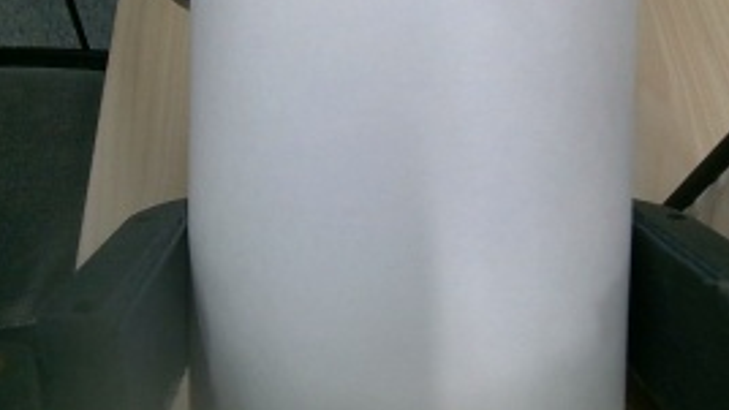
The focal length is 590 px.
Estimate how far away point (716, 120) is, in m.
0.27
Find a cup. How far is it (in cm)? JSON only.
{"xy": [412, 172], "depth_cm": 6.7}
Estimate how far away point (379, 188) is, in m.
0.07
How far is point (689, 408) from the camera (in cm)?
7.5
